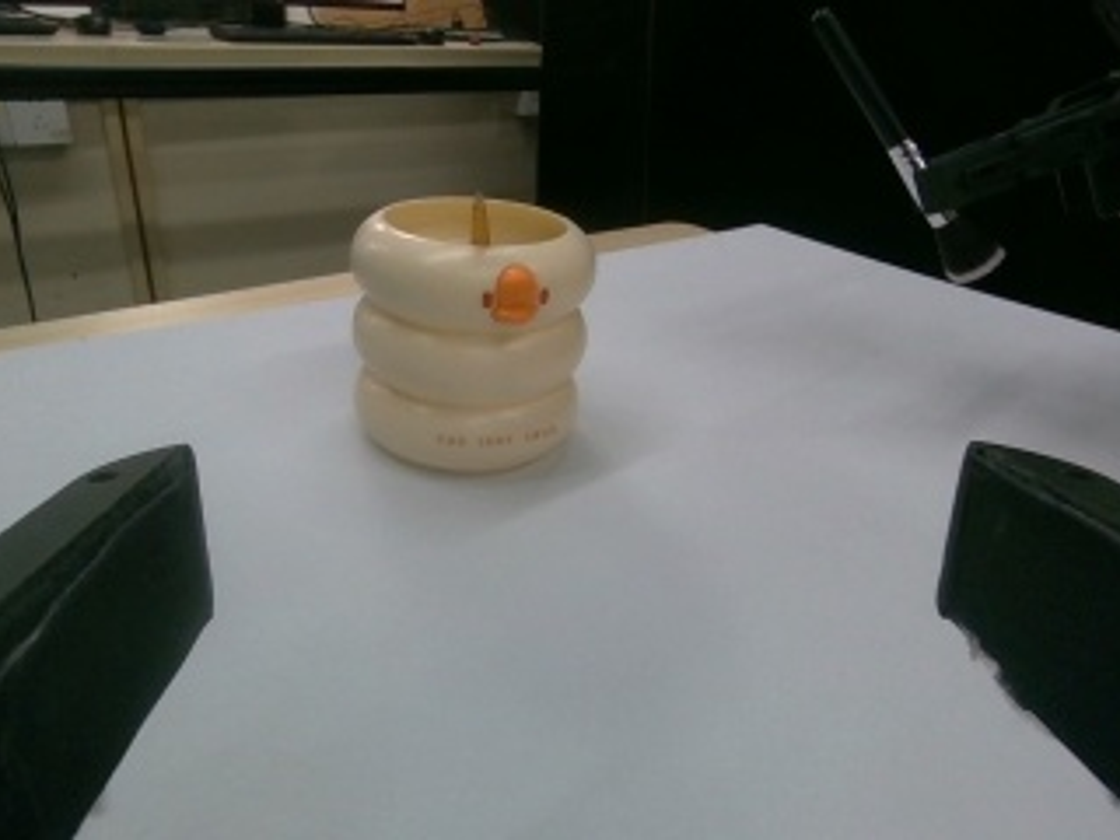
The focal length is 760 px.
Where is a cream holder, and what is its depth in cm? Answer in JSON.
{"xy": [474, 271], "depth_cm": 28.0}
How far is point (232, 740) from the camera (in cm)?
20.8
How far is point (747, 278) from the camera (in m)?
0.589
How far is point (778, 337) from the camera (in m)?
0.489
